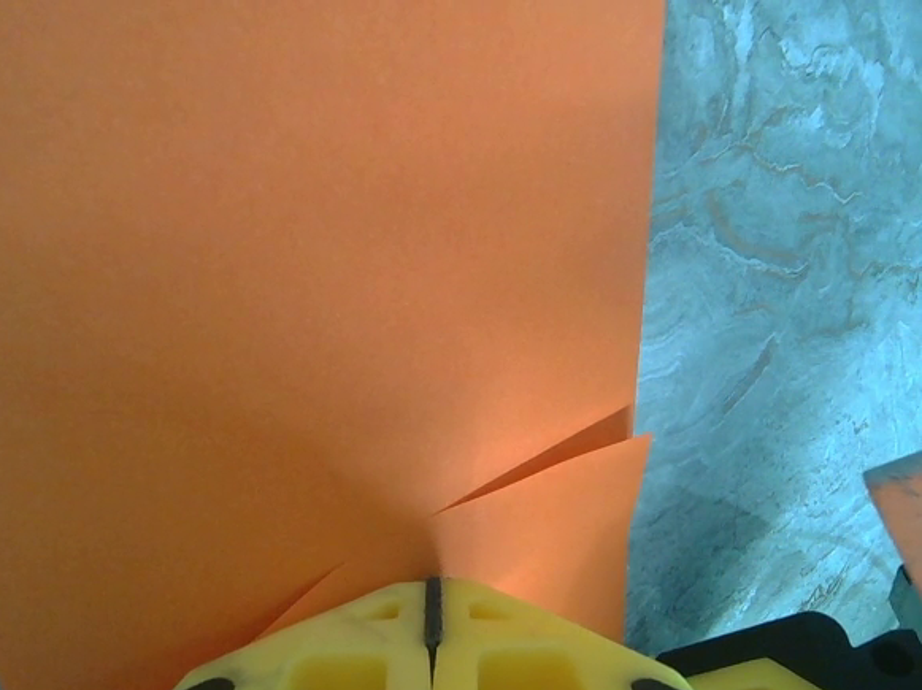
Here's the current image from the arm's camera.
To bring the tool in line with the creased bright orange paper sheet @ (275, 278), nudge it left.
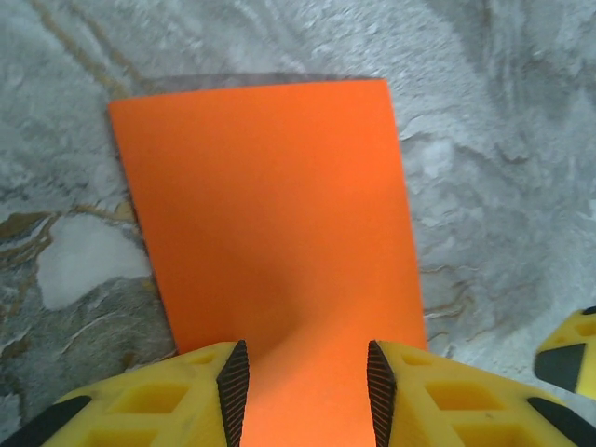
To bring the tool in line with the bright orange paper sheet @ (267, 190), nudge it left.
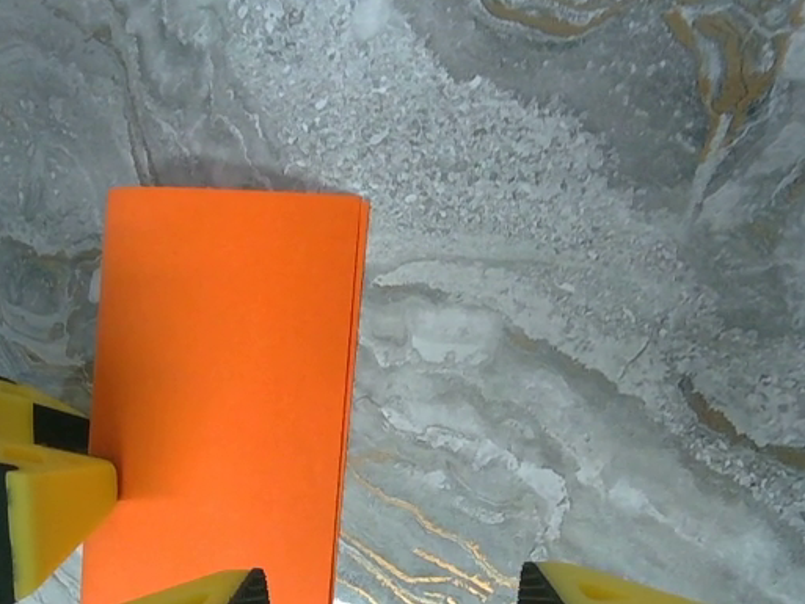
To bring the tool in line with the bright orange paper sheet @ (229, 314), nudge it left.
